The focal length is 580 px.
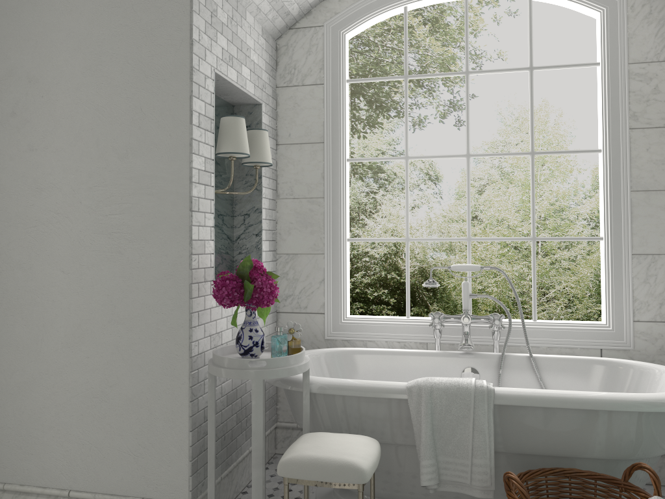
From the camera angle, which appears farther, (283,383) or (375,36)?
(375,36)

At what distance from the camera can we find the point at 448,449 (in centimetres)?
242

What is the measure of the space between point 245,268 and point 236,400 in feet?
3.15

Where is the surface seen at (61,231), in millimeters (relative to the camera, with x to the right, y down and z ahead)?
(-1320, 31, 2802)

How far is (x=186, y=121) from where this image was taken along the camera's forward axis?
267 cm

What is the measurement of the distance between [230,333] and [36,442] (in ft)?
3.44

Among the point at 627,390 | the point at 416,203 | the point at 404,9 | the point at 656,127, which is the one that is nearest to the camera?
the point at 627,390

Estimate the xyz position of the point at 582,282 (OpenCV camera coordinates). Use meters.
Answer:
(3.53, 0.82, 8.14)

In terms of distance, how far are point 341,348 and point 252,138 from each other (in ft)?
4.39

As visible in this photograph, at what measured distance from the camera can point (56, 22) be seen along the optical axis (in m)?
2.84

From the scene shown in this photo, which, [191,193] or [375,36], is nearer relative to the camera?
[191,193]

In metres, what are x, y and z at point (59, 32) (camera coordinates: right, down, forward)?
(-1.35, -0.95, 2.84)

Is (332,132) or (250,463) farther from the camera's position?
(332,132)

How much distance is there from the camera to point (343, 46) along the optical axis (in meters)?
3.75

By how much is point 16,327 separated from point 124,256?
690 mm

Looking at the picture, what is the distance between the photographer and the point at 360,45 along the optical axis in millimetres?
8956

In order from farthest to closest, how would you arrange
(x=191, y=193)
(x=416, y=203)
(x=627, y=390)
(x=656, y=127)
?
1. (x=416, y=203)
2. (x=656, y=127)
3. (x=627, y=390)
4. (x=191, y=193)

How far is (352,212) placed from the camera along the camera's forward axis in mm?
8907

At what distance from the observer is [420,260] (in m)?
8.66

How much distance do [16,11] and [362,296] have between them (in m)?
6.65

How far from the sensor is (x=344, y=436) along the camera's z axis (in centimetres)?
234

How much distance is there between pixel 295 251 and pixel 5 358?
174cm

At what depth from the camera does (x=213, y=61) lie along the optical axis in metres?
2.89
